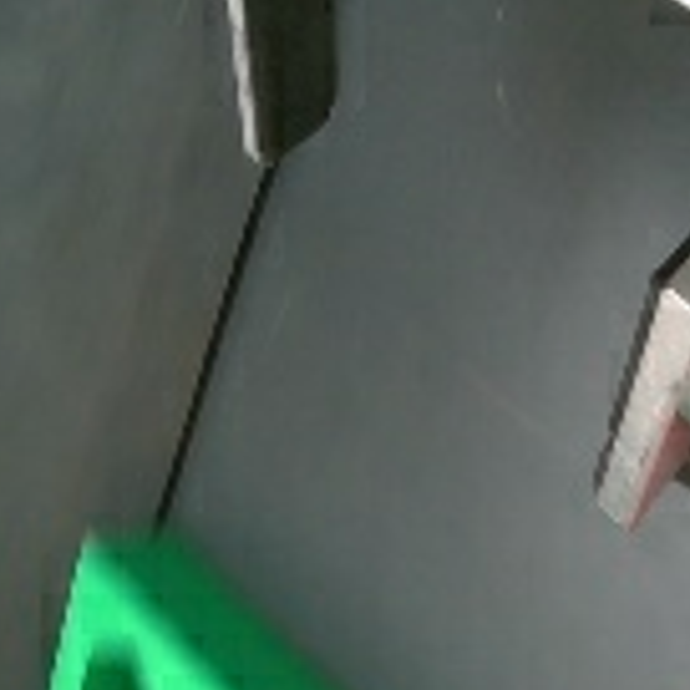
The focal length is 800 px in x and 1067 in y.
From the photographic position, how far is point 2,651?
39.4 centimetres

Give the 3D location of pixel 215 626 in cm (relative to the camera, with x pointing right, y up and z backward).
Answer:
(-5.6, -9.2, -34.1)

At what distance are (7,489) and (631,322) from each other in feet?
0.925

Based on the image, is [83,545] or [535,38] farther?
[83,545]

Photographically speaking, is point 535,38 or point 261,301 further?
point 261,301

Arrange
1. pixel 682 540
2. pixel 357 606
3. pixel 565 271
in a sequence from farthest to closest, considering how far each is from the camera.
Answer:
pixel 357 606 → pixel 565 271 → pixel 682 540

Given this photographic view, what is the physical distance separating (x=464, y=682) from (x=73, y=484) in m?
0.198

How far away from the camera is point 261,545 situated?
36.0 cm

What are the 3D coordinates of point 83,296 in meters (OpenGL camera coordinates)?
(-0.115, 0.015, -0.359)

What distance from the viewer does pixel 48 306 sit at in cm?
35.8

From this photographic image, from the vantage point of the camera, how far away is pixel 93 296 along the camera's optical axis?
0.360m

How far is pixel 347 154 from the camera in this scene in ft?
1.123

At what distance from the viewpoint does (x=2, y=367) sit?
361 millimetres

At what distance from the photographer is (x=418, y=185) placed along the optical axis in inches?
12.66

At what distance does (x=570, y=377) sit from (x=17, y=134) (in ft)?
0.768

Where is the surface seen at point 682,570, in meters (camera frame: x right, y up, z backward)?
(0.113, -0.056, -0.255)

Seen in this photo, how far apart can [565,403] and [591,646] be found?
2.58 inches

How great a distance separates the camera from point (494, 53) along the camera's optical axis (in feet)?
1.001

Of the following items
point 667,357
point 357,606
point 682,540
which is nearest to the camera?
point 667,357

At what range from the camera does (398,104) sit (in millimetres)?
329

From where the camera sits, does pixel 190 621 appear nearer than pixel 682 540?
No

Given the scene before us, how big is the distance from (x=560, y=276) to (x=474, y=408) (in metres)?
0.049

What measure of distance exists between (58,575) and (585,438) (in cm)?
25.9
